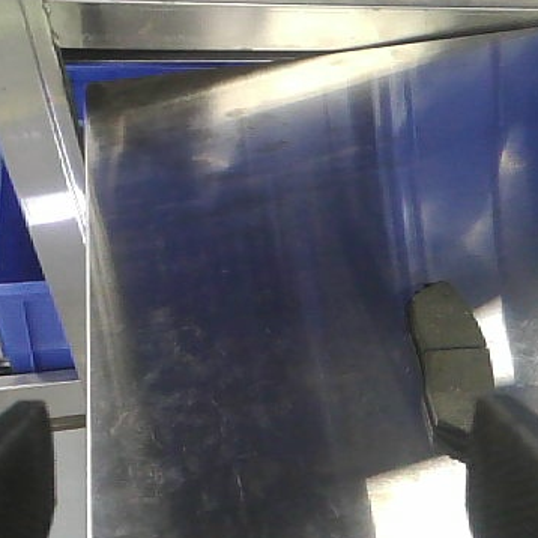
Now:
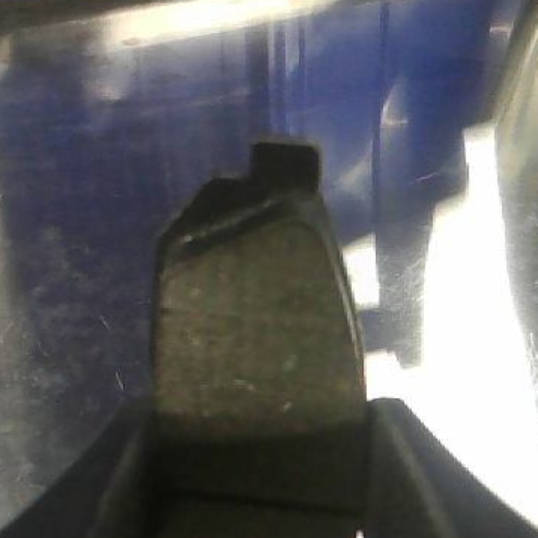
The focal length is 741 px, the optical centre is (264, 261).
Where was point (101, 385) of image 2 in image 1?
[218, 479]
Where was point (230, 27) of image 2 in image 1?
[333, 88]
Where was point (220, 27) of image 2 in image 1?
[322, 90]
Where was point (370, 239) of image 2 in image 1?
[497, 304]
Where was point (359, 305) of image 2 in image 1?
[497, 380]
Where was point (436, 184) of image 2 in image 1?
out of view
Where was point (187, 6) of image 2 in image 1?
[289, 72]
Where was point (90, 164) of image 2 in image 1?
[199, 240]
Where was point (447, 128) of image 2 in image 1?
out of view
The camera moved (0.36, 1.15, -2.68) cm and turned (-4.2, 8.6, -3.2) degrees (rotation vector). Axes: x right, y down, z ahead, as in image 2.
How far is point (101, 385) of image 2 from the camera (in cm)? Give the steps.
Match in image 1: (218, 479)
Lens distortion: small
Without the rotation = (218, 479) rotated by (4.2, -8.6, 3.2) degrees = (96, 419)
Parallax in y = 419 − 385 = 34 px
Pixels from centre = 419 − 261 = 158 px
Depth = (focal length × move down − pixels from centre × move ahead) ÷ parallax = (741 × 1.15 − 158 × (-2.68)) ÷ 34 = (852.15 − (-423.44)) ÷ 34 = 1275.59 ÷ 34 = 37.5 cm
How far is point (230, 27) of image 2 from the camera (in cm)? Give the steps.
Match in image 1: (333, 88)
Lens distortion: small
Without the rotation = (333, 88) rotated by (4.2, -8.6, 3.2) degrees = (233, 31)
Parallax in y = 31 − 27 = 4 px, too small to triangulate
Estimated depth ≈ 61.1 cm
